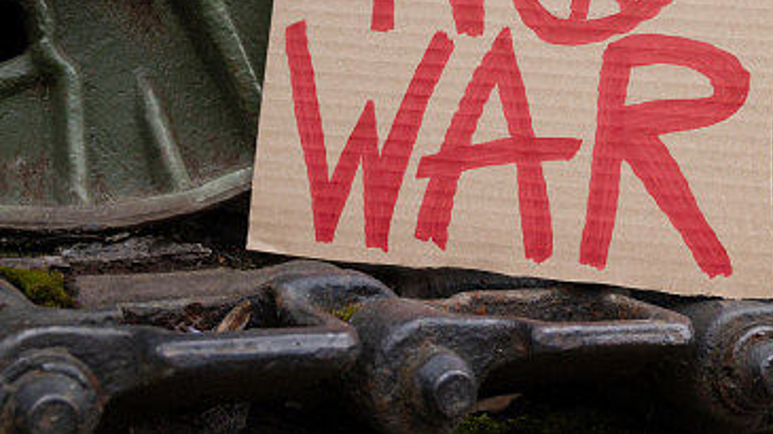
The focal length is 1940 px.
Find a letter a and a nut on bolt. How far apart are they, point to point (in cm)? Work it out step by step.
Letter a: at (494, 153), depth ~ 117.6 cm
Nut on bolt: at (757, 369), depth ~ 109.7 cm
Difference across the image ~ 19.2 cm
Depth difference = 117.6 - 109.7 = 7.9 cm
Total distance = sqrt(difference across the image**2 + depth difference**2) = sqrt(19.2**2 + 7.9**2) = 20.8 cm
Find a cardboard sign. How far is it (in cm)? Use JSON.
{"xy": [532, 32], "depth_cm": 118.7}
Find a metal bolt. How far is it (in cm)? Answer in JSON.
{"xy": [447, 386], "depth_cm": 99.7}
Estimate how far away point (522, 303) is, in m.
1.14
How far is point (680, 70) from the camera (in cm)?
117.9
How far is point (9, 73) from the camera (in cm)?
116.0
